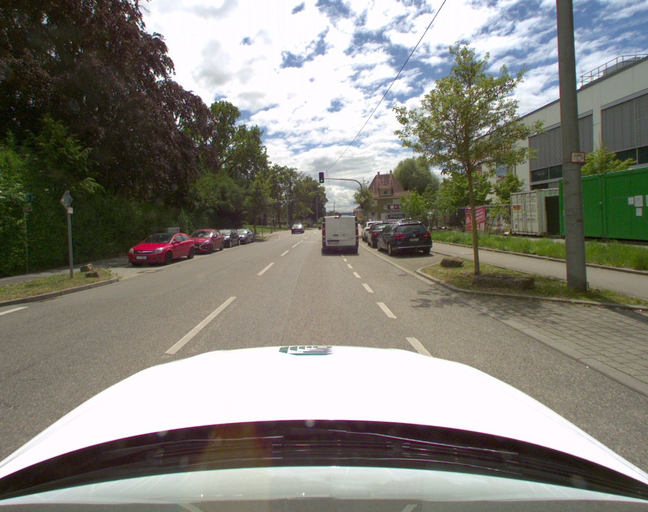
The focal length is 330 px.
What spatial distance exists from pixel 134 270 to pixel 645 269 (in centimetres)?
1550

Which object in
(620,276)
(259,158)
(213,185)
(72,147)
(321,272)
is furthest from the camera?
(259,158)

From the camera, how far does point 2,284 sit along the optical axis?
30.7 feet

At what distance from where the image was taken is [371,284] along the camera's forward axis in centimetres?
832

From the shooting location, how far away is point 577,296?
20.0 ft

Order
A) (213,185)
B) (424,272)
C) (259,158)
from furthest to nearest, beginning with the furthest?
(259,158)
(213,185)
(424,272)

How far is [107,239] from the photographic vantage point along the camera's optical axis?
52.7ft

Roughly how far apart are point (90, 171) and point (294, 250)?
37.7 ft

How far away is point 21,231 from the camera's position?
11277mm

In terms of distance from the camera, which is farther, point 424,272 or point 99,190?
point 99,190

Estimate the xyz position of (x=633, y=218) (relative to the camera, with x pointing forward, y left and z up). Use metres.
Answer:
(13.92, -12.31, 1.55)

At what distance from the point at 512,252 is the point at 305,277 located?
8129 mm

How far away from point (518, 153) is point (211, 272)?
9.44 metres

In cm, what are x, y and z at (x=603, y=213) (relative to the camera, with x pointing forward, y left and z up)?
(1519, -1222, 192)

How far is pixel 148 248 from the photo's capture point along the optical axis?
13.7 meters

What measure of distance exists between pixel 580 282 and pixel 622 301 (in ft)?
2.45

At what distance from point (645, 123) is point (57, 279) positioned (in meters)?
33.2

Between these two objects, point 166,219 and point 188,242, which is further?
point 166,219

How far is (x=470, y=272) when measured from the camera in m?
9.14

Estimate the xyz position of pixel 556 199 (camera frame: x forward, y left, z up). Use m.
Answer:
(18.24, -12.40, 3.07)

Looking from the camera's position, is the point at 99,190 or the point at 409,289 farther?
the point at 99,190

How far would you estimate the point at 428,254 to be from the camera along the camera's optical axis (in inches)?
570

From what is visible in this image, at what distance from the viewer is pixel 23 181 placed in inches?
457
